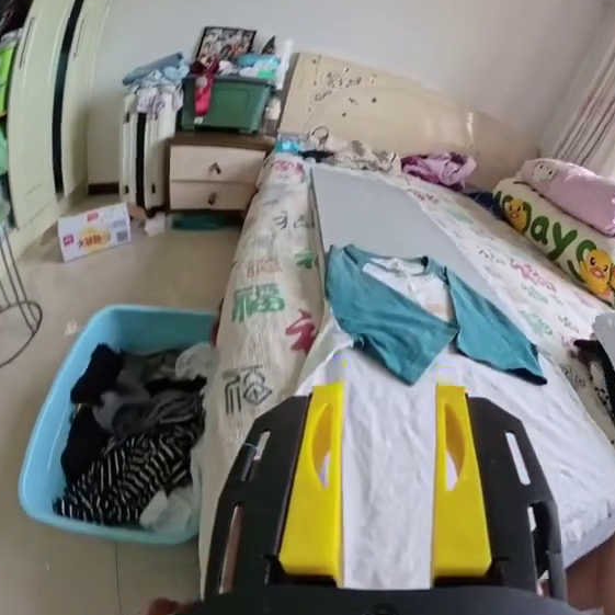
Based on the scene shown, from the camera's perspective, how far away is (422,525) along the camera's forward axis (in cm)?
22.7

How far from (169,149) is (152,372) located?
4.129 ft

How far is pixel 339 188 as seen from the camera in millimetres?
1122

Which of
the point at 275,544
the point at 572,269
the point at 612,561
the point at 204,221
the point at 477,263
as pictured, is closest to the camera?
the point at 275,544

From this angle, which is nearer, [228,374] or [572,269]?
[228,374]

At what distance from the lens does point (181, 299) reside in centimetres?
121.7

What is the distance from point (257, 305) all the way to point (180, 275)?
978mm

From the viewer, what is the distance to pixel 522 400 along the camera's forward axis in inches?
15.00

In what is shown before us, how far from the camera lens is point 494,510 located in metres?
0.052

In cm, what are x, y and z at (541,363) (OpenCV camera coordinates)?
(45.2, 9.1, 47.5)

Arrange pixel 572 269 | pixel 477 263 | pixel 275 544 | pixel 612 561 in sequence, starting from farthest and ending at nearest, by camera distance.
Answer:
pixel 572 269
pixel 477 263
pixel 612 561
pixel 275 544

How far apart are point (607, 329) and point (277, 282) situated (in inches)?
28.50

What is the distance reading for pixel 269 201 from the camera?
942 millimetres

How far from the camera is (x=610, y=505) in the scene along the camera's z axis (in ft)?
0.748

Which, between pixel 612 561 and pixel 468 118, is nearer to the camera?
pixel 612 561

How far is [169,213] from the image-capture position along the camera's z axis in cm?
167.6

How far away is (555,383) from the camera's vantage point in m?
0.435

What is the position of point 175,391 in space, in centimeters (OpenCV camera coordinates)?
(-32.6, 18.5, 70.8)

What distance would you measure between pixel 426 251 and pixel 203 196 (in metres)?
1.294

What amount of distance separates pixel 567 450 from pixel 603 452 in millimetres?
112

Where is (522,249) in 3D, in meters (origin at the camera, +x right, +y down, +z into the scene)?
(0.946, -0.316, 1.175)

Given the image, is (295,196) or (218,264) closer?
(295,196)

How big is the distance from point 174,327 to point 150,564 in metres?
0.561
